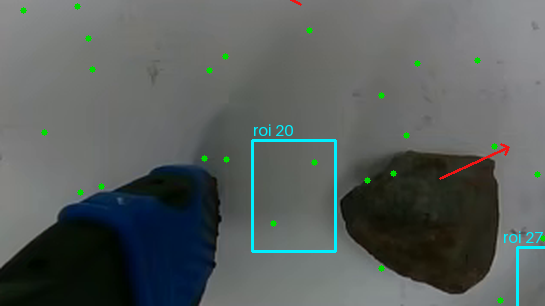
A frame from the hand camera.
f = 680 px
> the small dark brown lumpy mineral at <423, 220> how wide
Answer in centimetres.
2.5
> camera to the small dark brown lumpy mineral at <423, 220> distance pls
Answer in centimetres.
9.8
